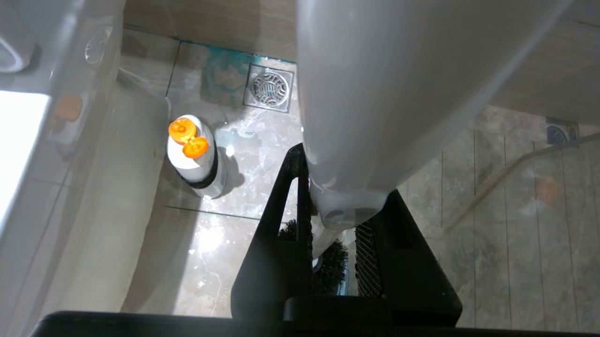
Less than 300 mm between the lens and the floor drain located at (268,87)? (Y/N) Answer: N
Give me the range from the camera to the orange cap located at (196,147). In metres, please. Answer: 0.344 m
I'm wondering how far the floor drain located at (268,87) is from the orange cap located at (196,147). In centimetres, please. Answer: 36.7 cm
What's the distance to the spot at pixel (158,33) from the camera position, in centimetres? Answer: 65.7 cm
